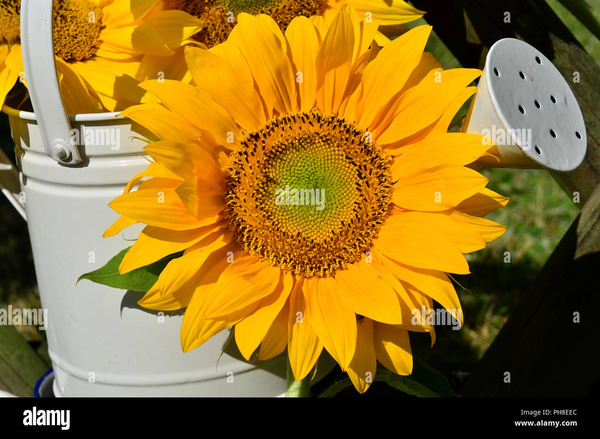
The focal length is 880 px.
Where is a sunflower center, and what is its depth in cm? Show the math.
Pixel: (308, 192)
Edge pixels: (227, 203), (392, 183)
Size in the image = sqrt((392 - 227)^2 + (203 - 183)^2) = 166 px
True size ≈ 9.2 cm
Distance = focal length * true size / size in the image = 880 * 9.2 / 166 = 48.8 cm
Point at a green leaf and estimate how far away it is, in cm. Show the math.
Pixel: (131, 277)
Edge pixels: (77, 280), (182, 253)
Size in the image = sqrt((182 - 77)^2 + (280 - 253)^2) = 108 px
True size ≈ 6.2 cm
Distance = focal length * true size / size in the image = 880 * 6.2 / 108 = 50.5 cm
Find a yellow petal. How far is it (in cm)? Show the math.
Pixel: (161, 244)
Edge pixels: (119, 266), (222, 223)
Size in the image = sqrt((222 - 119)^2 + (266 - 223)^2) = 112 px
True size ≈ 5.9 cm
Distance = focal length * true size / size in the image = 880 * 5.9 / 112 = 46.4 cm
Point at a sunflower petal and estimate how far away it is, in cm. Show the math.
Pixel: (302, 334)
Edge pixels: (297, 280), (304, 376)
Size in the image = sqrt((304 - 297)^2 + (376 - 280)^2) = 96 px
True size ≈ 5.1 cm
Distance = focal length * true size / size in the image = 880 * 5.1 / 96 = 46.8 cm
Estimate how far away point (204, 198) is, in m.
0.472
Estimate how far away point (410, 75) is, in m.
0.497
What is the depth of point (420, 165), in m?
0.482
